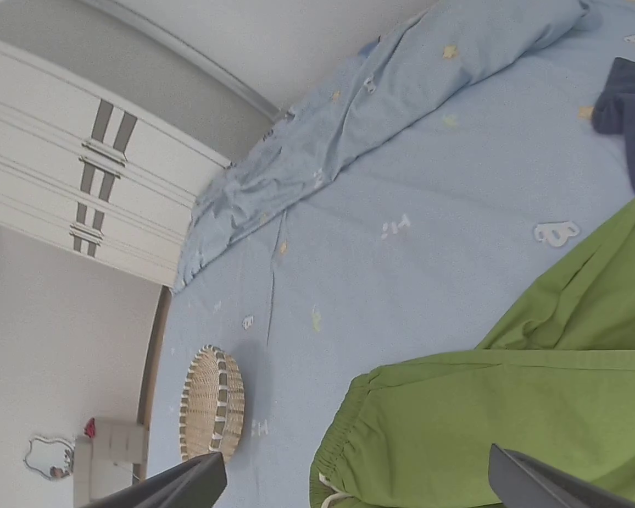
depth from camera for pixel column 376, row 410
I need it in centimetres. 29.4 cm, roughly.
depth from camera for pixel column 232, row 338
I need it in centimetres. 67.4 cm, roughly.
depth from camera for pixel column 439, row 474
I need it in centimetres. 18.8 cm, roughly.
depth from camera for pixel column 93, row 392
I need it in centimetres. 219.5 cm, roughly.
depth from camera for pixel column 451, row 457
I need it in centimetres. 19.5 cm, roughly.
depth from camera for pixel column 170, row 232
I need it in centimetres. 176.2 cm, roughly.
